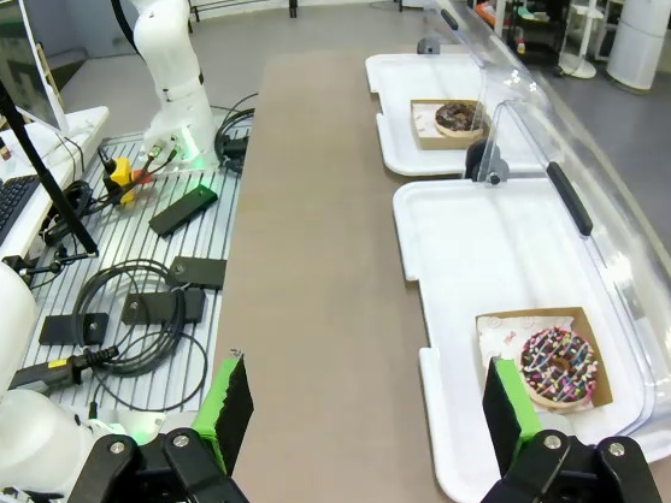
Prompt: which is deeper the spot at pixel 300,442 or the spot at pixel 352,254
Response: the spot at pixel 352,254

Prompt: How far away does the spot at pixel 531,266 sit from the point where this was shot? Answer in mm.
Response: 549 millimetres

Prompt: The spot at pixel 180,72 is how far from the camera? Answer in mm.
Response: 835 millimetres

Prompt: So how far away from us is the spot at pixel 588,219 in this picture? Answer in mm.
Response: 337 millimetres

